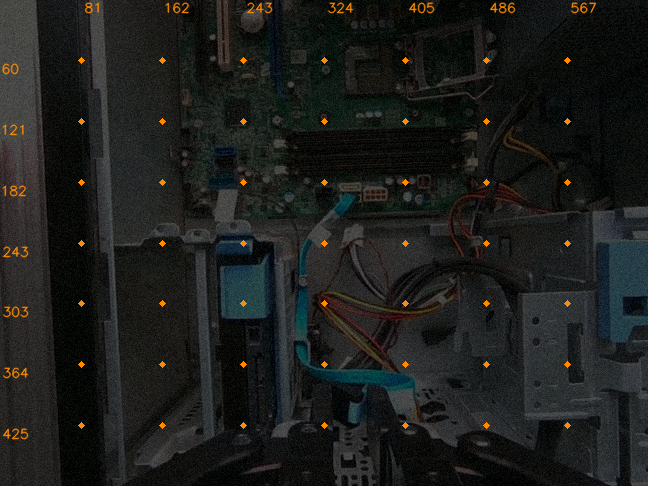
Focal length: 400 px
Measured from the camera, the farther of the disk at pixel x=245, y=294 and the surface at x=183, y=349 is the surface at x=183, y=349.
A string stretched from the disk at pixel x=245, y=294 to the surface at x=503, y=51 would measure 25.5 cm.
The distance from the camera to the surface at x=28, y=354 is 36.3 cm.
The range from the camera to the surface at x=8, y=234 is 36.0 cm.
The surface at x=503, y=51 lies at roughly 28.9 cm from the camera.
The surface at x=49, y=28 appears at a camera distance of 17.8 cm.
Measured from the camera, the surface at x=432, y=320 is 34.7 cm away.
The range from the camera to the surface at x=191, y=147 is 33.0 cm.
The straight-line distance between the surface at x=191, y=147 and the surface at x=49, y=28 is 15.3 cm.
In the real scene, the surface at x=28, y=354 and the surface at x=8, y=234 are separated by 11.2 cm, point to point.
